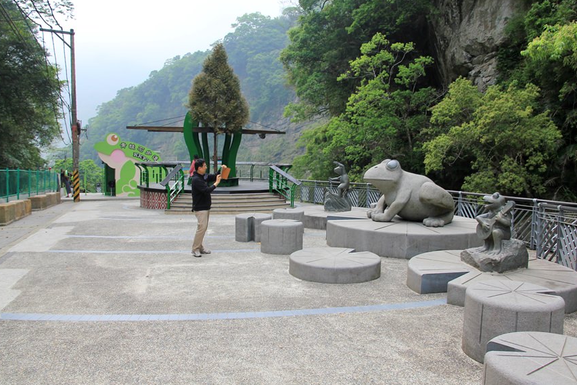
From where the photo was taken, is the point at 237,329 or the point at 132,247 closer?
the point at 237,329

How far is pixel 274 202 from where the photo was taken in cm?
1598

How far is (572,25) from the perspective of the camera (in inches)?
310

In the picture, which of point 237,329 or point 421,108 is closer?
point 237,329

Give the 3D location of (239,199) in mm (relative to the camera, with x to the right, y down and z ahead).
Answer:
(-1932, 287, 15557)

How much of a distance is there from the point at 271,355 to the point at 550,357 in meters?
2.04

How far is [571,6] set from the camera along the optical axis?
11.8 meters

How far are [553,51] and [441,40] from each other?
11.3 m

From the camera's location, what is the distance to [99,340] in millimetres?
3720

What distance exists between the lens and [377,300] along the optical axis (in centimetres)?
490

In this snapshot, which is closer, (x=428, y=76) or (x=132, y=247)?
(x=132, y=247)

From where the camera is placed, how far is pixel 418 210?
25.3ft

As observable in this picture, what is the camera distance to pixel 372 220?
8.30 metres

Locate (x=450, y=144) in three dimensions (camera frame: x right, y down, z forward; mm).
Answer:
(5236, -1557, 12670)

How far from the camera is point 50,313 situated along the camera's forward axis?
4.41 meters

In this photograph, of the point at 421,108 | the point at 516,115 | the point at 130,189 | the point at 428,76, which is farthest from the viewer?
the point at 130,189

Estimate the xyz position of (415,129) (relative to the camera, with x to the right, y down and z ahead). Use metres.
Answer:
(5.78, -2.86, 17.81)

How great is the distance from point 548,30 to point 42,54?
2246cm

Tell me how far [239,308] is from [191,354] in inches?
45.5

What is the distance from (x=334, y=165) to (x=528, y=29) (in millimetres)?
10042

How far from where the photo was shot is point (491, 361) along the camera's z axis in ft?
7.68

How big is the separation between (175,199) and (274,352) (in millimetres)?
12553

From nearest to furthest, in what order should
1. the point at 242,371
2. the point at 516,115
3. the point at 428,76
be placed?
1. the point at 242,371
2. the point at 516,115
3. the point at 428,76
